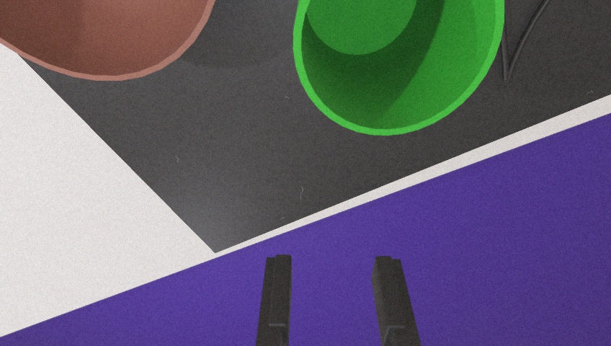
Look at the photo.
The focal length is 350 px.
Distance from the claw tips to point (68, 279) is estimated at 14.9 inches.
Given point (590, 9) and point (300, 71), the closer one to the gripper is point (300, 71).
